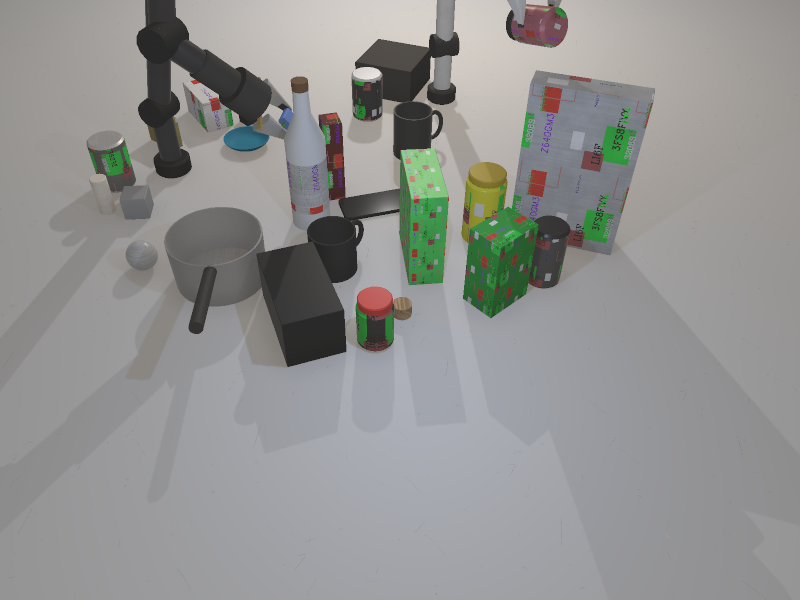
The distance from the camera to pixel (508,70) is 1.94m.
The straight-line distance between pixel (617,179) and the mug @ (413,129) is 0.49m.
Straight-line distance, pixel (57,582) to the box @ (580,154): 1.03m.
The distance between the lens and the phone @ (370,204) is 1.46m.
